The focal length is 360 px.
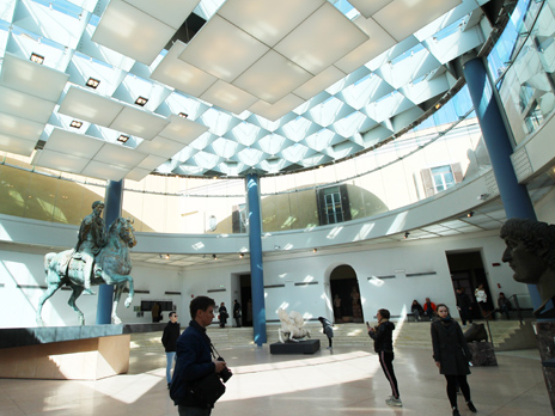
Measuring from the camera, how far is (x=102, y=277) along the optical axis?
9144 mm

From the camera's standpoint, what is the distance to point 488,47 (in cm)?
1066

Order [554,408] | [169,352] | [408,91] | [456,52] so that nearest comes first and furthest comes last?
[554,408], [169,352], [456,52], [408,91]

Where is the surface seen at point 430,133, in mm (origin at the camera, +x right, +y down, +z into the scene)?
(6193, -3066, 15214)

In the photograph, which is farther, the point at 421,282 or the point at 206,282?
the point at 206,282

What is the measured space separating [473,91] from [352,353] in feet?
29.8

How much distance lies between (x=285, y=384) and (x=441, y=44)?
1062cm

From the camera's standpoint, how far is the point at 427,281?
17.3 meters

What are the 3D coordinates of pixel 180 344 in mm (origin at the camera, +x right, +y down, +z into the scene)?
(-634, 885, 2284)

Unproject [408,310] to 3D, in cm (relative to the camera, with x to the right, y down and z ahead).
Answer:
(608, 479, 1742)

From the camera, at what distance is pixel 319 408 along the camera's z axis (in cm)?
515

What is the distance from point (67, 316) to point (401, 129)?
17487 millimetres

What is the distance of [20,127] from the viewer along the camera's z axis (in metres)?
10.8

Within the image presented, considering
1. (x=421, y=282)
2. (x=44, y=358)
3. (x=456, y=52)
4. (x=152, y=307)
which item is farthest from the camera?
(x=152, y=307)

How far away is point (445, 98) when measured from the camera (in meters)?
14.0

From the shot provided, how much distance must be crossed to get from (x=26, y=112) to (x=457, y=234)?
17568 millimetres

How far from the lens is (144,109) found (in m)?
11.5

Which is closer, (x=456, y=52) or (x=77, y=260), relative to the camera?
(x=77, y=260)

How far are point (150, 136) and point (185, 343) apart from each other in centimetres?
1049

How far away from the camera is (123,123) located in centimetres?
1092

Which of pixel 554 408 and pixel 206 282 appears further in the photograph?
pixel 206 282

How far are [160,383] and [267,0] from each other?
8.08 meters

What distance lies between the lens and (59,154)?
12228mm
